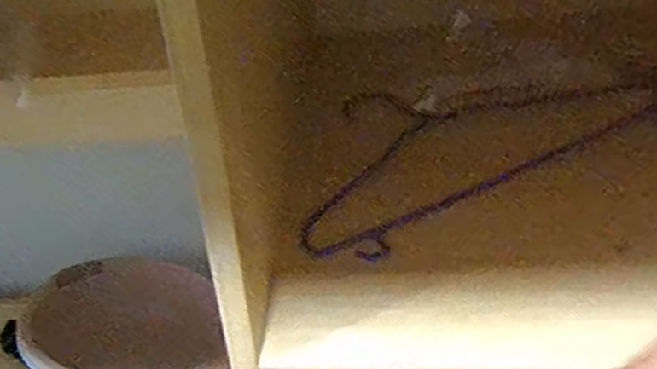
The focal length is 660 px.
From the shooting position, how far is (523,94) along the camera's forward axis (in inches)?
26.20

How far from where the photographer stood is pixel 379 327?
0.41 meters

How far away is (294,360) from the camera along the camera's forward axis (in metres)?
0.39

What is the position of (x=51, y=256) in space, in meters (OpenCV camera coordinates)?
(-0.482, 0.125, 1.097)

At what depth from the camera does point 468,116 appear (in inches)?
26.20

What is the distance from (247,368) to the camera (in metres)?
0.39

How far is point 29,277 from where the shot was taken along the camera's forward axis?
3.705 ft

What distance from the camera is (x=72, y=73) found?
0.70m

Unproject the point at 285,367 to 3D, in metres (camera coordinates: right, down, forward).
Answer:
(-0.026, 0.109, 0.384)

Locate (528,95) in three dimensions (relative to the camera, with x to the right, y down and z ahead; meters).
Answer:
(0.190, -0.085, 0.667)

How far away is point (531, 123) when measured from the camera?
681 millimetres

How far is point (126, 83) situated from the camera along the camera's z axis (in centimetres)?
77.7
